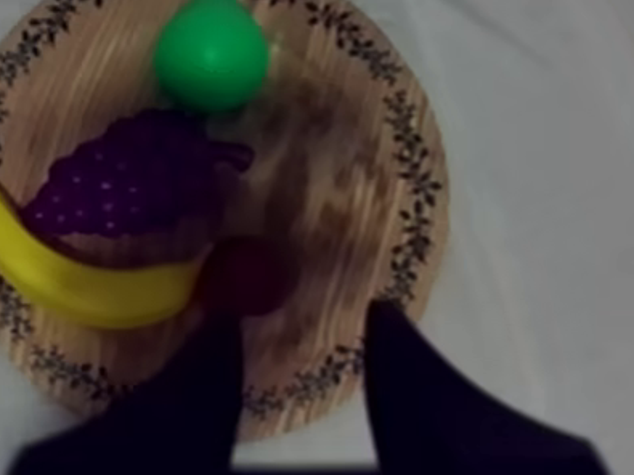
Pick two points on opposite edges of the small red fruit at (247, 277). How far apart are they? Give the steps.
Real size: about 5.1 cm
Edges: (201, 273), (294, 282)
Size in the image = sqrt((294 - 201)^2 + (282 - 273)^2) = 93 px
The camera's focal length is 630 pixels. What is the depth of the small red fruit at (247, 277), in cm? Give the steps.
Depth = focal length * real size / size in the image = 630 * 5.1 / 93 = 34.5 cm
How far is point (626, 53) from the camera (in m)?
0.468
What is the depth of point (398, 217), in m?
0.387
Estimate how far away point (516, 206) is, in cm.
41.9
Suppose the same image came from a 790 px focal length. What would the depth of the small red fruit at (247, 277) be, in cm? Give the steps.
Depth = focal length * real size / size in the image = 790 * 5.1 / 93 = 43.3 cm
